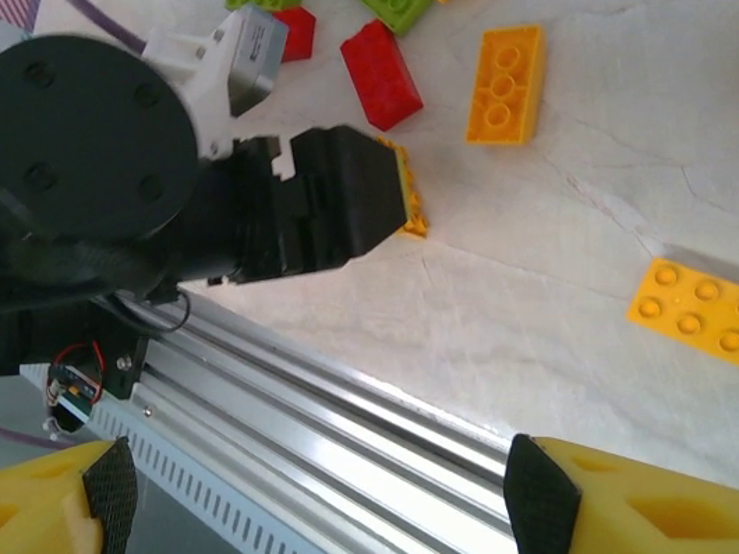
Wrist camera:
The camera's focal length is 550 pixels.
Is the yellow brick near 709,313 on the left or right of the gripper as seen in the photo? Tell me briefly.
Hmm, right.
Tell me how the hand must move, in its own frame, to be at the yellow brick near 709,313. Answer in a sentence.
You'd move 0.169 meters right, 0.051 meters down and 0.132 meters forward.
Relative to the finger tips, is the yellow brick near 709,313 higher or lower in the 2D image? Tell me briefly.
The yellow brick near 709,313 is higher in the 2D image.
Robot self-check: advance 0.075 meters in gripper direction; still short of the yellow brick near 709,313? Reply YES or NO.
YES
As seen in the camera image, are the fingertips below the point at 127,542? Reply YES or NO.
NO.
